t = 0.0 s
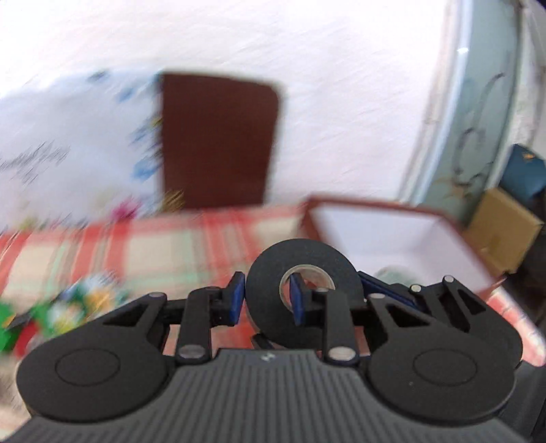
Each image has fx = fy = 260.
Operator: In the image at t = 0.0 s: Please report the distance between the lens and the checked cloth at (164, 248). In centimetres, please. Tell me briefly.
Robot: The depth is 32.2 cm.
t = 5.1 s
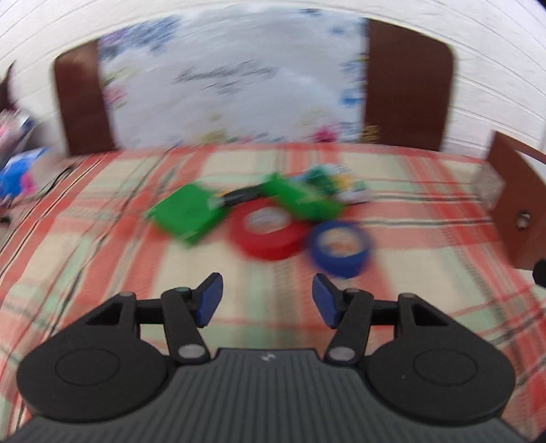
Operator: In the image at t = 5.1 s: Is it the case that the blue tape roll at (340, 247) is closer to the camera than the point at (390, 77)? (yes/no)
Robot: yes
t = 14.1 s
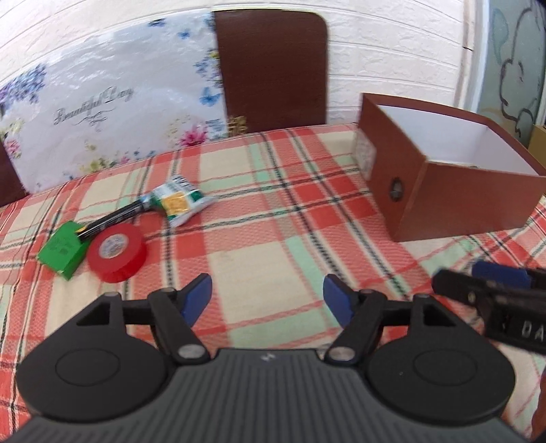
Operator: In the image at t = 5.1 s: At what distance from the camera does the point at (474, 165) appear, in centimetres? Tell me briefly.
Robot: Looks like 34.7 cm.
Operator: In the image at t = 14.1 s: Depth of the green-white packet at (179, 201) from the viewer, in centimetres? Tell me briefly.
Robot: 25.9 cm or so.
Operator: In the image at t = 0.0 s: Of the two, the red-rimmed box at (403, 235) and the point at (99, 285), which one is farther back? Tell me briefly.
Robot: The red-rimmed box at (403, 235) is the farther one.
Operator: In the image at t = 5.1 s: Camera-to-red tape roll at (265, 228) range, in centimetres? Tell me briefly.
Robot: That's 21.2 cm.
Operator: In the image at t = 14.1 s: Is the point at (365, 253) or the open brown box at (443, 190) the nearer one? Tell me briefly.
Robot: The open brown box at (443, 190) is the nearer one.
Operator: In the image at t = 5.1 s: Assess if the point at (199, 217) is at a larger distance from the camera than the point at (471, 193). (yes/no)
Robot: no
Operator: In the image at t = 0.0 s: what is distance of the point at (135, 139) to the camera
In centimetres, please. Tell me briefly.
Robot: It's 31.5 cm away.
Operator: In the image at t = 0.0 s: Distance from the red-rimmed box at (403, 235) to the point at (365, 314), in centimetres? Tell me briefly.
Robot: Just about 33.2 cm.
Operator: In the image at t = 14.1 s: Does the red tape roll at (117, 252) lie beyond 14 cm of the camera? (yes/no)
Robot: yes
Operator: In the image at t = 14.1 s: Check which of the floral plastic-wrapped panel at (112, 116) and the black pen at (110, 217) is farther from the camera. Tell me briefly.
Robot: It would be the floral plastic-wrapped panel.
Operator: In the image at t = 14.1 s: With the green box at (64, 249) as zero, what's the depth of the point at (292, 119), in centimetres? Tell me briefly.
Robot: 22.0 cm farther.
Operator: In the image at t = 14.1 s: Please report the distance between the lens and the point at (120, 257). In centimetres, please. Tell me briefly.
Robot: 21.0 cm.
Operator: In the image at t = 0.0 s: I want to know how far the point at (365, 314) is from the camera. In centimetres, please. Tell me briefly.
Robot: Maybe 8.7 cm.
